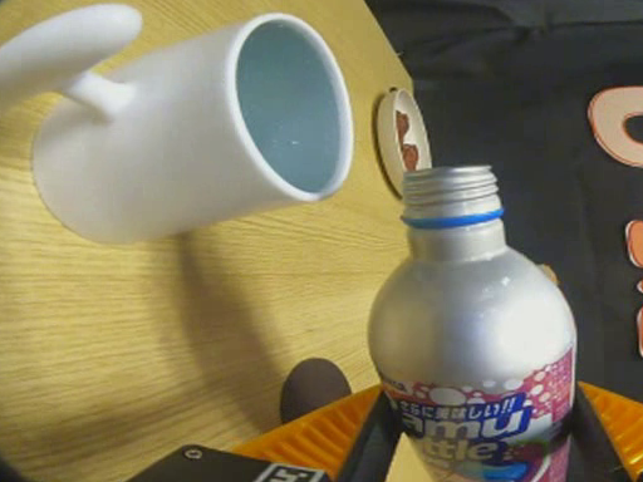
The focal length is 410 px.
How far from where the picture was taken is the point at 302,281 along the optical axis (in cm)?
31.8

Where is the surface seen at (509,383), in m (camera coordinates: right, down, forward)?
(0.045, 0.042, 0.090)

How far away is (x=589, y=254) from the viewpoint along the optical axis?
2.210ft

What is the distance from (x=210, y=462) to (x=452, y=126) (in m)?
0.913

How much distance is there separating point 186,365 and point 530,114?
0.873m

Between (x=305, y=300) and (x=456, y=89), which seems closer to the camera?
(x=305, y=300)

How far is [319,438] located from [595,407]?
0.085m

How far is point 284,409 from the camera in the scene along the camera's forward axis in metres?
0.253

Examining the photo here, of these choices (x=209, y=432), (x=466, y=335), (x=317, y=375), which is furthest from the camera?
(x=317, y=375)

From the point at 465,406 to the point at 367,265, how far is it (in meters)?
0.359

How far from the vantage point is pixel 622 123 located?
26.38 inches

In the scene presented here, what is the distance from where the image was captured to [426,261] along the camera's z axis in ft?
0.349

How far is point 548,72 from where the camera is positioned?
2.504 feet

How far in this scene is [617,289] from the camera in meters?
0.633

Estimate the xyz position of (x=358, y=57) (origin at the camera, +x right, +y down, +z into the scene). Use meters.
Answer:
(0.030, -0.282, 0.507)

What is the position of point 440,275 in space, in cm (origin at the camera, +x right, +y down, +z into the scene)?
(3.0, 1.0, 10.2)

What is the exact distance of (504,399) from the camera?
3.58 inches

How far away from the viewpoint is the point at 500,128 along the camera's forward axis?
31.83 inches

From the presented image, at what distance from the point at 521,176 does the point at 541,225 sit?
129mm

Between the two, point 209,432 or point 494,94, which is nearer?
point 209,432

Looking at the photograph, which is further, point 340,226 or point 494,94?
point 494,94

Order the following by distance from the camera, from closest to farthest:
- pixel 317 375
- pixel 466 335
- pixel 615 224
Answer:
pixel 466 335 < pixel 317 375 < pixel 615 224
